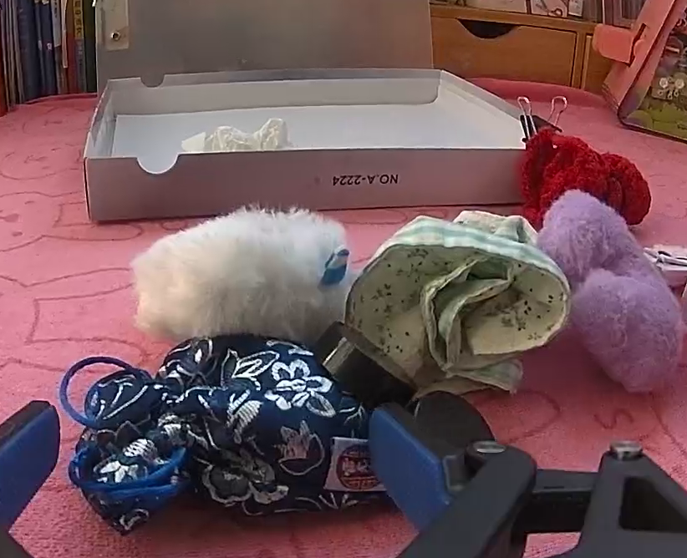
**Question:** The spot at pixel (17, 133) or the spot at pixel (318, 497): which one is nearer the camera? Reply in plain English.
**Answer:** In the depth comparison of the spot at pixel (17, 133) and the spot at pixel (318, 497), the closer one is the spot at pixel (318, 497).

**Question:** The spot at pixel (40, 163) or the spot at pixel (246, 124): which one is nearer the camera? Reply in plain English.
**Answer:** In the depth comparison of the spot at pixel (40, 163) and the spot at pixel (246, 124), the closer one is the spot at pixel (40, 163).

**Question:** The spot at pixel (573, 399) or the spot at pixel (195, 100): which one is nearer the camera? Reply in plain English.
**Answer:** In the depth comparison of the spot at pixel (573, 399) and the spot at pixel (195, 100), the closer one is the spot at pixel (573, 399).

